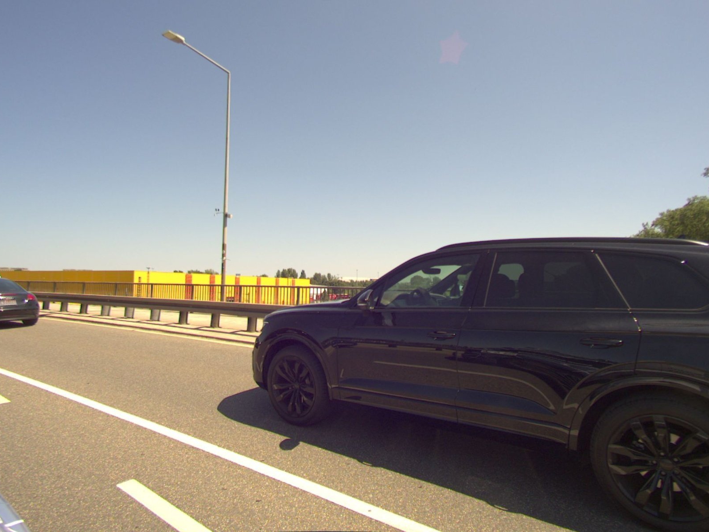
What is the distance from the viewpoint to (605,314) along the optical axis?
2.73 m

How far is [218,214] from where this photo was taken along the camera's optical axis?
50.8 feet

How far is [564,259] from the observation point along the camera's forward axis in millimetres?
3133

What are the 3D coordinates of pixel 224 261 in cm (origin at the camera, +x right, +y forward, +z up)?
(-452, 1512, 16)

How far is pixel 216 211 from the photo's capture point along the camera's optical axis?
1540 centimetres

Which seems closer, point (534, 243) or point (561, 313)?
point (561, 313)

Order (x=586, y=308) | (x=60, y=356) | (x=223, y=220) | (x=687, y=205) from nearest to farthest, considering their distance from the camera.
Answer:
(x=586, y=308), (x=60, y=356), (x=223, y=220), (x=687, y=205)

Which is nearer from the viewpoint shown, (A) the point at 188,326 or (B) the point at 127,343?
(B) the point at 127,343

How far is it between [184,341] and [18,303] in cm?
499

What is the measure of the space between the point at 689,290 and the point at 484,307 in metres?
1.16

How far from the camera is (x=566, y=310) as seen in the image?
290cm

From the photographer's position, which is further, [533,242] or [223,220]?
[223,220]

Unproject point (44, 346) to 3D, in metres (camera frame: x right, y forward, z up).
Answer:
(-6.22, 8.54, -1.58)

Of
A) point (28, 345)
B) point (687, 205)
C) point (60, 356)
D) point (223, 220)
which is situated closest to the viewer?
point (60, 356)

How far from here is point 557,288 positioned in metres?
3.05

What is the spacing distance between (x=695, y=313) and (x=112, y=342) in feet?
32.3

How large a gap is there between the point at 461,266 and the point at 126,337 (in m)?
8.93

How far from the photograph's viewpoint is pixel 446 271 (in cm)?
365

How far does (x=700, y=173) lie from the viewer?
77.6 m

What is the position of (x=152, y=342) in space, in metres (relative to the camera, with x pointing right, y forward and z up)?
(-4.35, 9.30, -1.60)

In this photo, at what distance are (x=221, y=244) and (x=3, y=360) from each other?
8240 mm

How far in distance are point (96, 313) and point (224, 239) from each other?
17.0ft

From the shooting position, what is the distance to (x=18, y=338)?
9758 mm
